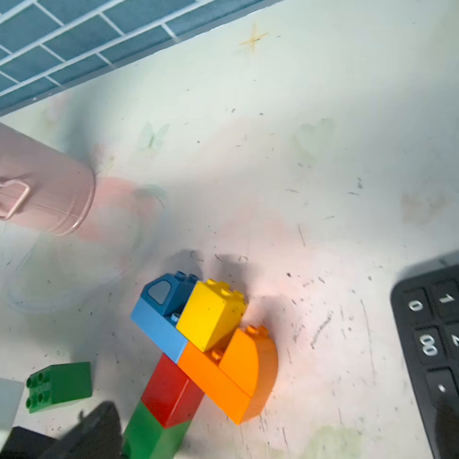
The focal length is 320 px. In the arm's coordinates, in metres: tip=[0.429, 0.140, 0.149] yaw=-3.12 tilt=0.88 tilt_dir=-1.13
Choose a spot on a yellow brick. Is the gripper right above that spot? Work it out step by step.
Yellow brick: pixel (215, 307)
Where the gripper would land: (364, 374)
Offset right in the picture ≈ -0.098 m
Offset up in the picture ≈ 0.042 m
Picture right, in the arm's axes = (cos(yaw), sin(yaw)) = (cos(-3.12), sin(-3.12)) = (-1.000, -0.022)
Picture up, in the arm's axes = (-sin(yaw), cos(yaw)) = (0.022, -1.000)
Move = offset right × picture right + offset up × picture up = -0.098 × (-1.000, -0.022) + 0.042 × (0.022, -1.000) = (0.099, -0.040) m
New position = tip + move = (0.429, 0.140) + (0.099, -0.040) = (0.528, 0.100) m
Distance to move = √(0.099² + (-0.040)²) = 0.107 m
Lined up (within 0.02 m)? 0.107 ≥ 0.02, so no
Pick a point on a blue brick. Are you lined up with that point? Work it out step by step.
Blue brick: pixel (159, 1)
Where the gripper would land: (364, 374)
Offset right in the picture ≈ -0.196 m
Offset up in the picture ≈ 0.377 m
Picture right, in the arm's axes = (cos(yaw), sin(yaw)) = (cos(-3.12), sin(-3.12)) = (-1.000, -0.022)
Picture up, in the arm's axes = (-sin(yaw), cos(yaw)) = (0.022, -1.000)
Move = offset right × picture right + offset up × picture up = -0.196 × (-1.000, -0.022) + 0.377 × (0.022, -1.000) = (0.204, -0.373) m
New position = tip + move = (0.429, 0.140) + (0.204, -0.373) = (0.633, -0.233) m
Distance to move = √(0.204² + (-0.373)²) = 0.425 m
Lined up (within 0.02 m)? 0.425 ≥ 0.02, so no
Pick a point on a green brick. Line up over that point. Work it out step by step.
Green brick: pixel (62, 383)
Where the gripper would land: (364, 374)
Offset right in the picture ≈ -0.271 m
Offset up in the picture ≈ -0.016 m
Picture right, in the arm's axes = (cos(yaw), sin(yaw)) = (cos(-3.12), sin(-3.12)) = (-1.000, -0.022)
Picture up, in the arm's axes = (-sin(yaw), cos(yaw)) = (0.022, -1.000)
Move = offset right × picture right + offset up × picture up = -0.271 × (-1.000, -0.022) + (-0.016) × (0.022, -1.000) = (0.271, 0.022) m
New position = tip + move = (0.429, 0.140) + (0.271, 0.022) = (0.700, 0.162) m
Distance to move = √(0.271² + 0.022²) = 0.272 m
Lined up to begin with (within 0.02 m)? 0.272 ≥ 0.02, so no
